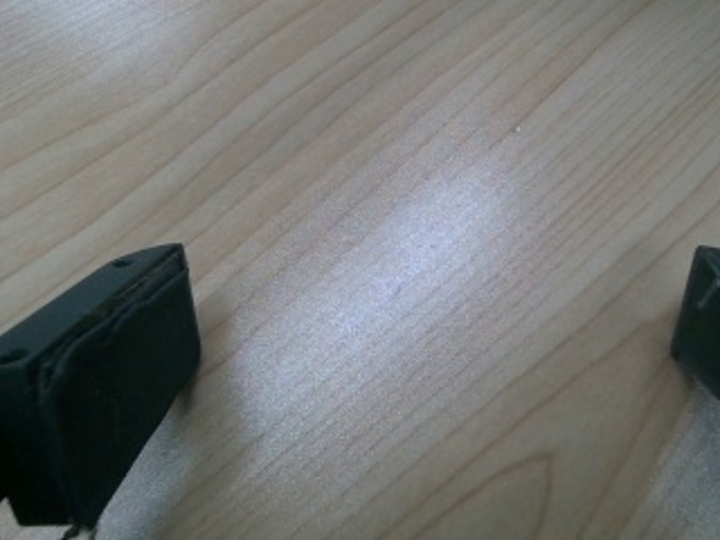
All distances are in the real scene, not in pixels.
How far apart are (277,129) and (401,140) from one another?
0.030m

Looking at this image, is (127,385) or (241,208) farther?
(241,208)

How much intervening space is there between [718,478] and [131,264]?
10.7 centimetres

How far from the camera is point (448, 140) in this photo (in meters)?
0.114

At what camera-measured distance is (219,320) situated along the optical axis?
0.101 meters

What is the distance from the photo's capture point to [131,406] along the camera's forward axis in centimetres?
6.9

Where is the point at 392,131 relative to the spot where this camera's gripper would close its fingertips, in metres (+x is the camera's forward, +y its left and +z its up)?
(0.006, 0.012, 0.035)

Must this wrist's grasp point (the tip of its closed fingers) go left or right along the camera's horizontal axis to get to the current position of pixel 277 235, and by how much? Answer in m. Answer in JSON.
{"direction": "left", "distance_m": 0.038}

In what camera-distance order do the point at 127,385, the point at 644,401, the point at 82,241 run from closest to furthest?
the point at 127,385
the point at 644,401
the point at 82,241

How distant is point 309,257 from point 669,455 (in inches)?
3.13

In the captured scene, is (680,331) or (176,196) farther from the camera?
(176,196)

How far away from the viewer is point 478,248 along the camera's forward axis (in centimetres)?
10.3

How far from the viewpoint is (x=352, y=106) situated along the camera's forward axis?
12.0 centimetres

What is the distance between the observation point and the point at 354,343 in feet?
0.318

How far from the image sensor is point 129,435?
68mm

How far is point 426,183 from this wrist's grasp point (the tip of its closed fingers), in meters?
0.022

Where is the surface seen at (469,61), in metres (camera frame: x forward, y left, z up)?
(0.124, -0.028, 0.054)

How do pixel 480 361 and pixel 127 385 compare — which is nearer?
pixel 127 385

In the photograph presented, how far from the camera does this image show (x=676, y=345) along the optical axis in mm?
89

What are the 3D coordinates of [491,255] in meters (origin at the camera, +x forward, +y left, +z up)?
(0.102, -0.028, 0.003)

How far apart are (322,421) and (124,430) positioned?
0.115 ft

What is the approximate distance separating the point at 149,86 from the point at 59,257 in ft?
0.156

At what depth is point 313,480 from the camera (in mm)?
88

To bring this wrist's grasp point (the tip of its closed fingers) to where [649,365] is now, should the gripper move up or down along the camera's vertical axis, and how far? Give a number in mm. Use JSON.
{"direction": "down", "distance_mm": 17}

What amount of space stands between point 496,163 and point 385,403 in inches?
2.36

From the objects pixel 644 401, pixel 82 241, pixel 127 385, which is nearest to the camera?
pixel 127 385

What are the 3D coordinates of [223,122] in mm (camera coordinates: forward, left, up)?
(120, 32, 35)
